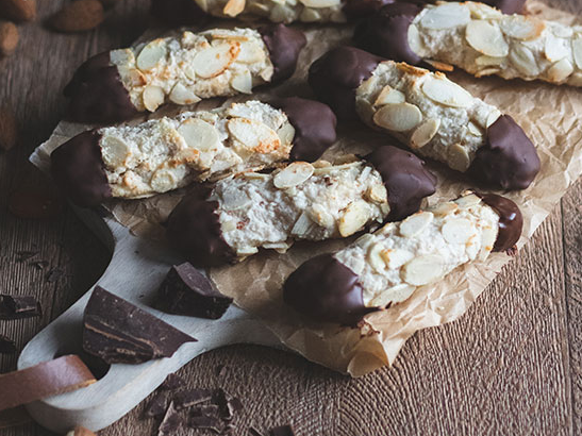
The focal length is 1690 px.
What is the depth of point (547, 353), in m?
0.55
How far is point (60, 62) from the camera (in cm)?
63.0
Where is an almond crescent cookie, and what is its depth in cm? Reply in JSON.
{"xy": [502, 45], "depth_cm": 59.3}
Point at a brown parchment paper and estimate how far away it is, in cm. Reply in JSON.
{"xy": [445, 300], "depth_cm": 54.4}
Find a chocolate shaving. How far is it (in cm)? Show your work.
Position in the image: (127, 331)
Edge pixels: (84, 317), (195, 339)
Size in pixels = sqrt((195 - 84)^2 + (339 - 317)^2) = 113 px
Physical size: about 3.5 cm
Depth = focal length * physical size / size in pixels = 1690 * 3.5 / 113 = 52.3 cm
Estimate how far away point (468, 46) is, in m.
0.59
